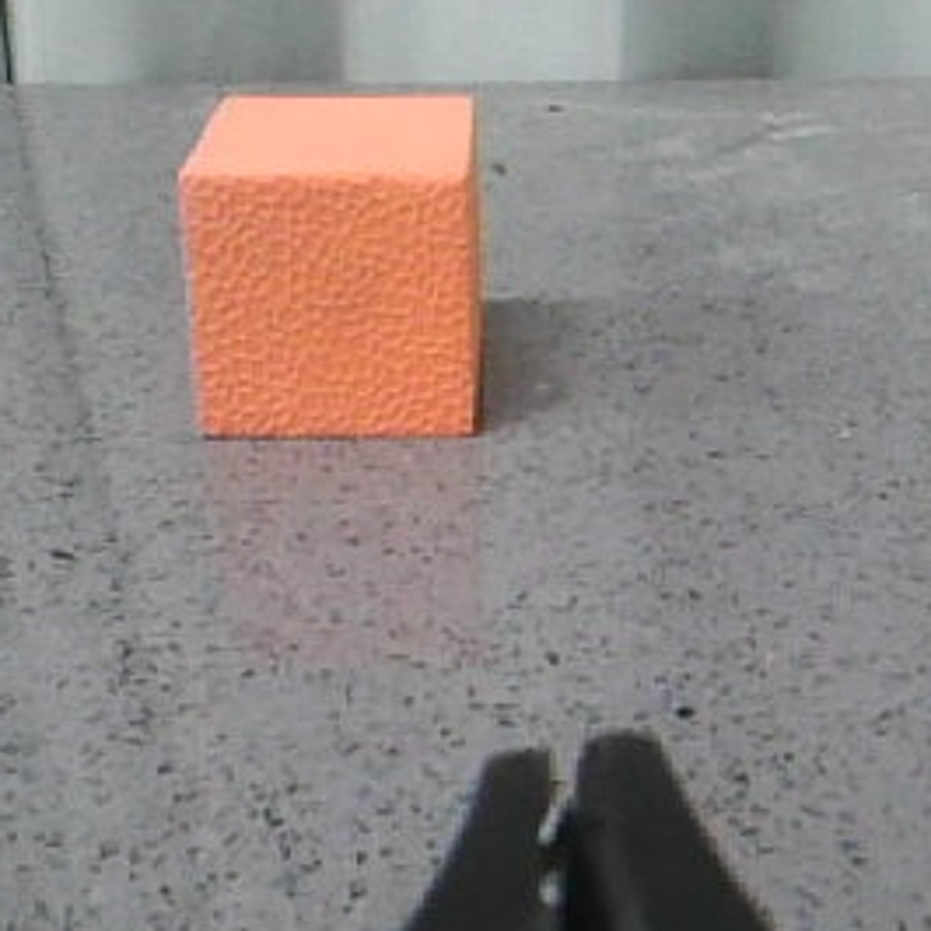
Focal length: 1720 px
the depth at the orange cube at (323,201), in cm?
35.3cm
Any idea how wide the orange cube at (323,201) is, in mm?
60mm
